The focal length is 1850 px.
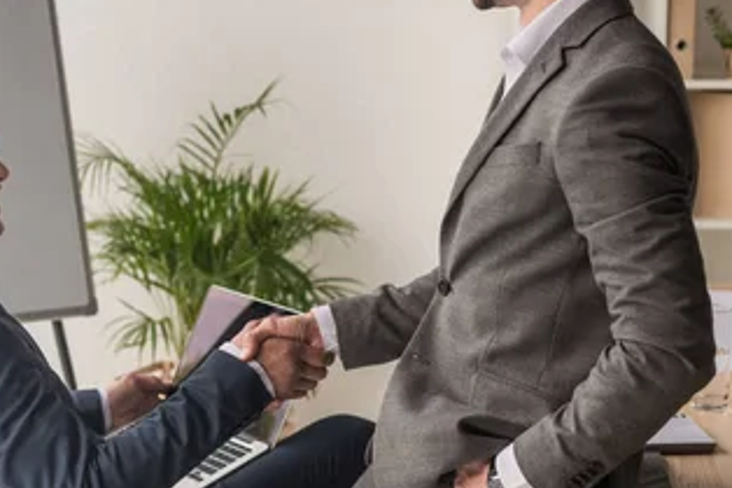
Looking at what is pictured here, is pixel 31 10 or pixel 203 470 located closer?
pixel 203 470

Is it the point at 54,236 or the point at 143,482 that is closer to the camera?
the point at 143,482

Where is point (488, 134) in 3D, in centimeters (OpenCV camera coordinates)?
(14, -13, 220)

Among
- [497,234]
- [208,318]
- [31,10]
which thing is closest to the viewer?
[497,234]

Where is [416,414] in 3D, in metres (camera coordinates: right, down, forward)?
(0.06, 0.21, 2.26)

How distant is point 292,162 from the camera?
5.42 m

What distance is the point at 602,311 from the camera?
2177mm

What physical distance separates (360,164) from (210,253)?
0.58 m

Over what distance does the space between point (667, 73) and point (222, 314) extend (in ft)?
3.11

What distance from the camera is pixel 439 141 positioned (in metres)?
5.40

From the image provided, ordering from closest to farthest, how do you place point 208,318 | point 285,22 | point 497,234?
point 497,234, point 208,318, point 285,22

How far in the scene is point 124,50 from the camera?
5.38 m

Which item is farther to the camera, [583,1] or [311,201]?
[311,201]

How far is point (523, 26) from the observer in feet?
7.42

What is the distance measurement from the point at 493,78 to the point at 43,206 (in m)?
1.59

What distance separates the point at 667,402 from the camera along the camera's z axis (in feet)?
6.68

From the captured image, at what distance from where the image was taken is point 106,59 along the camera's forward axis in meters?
5.38

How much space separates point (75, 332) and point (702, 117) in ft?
6.32

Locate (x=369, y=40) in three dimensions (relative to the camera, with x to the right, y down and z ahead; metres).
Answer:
(0.01, -0.59, 5.35)

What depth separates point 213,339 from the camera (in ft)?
9.19

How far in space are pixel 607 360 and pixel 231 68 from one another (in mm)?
3454

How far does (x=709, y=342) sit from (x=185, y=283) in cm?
315

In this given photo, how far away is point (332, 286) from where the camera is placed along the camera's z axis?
543 cm
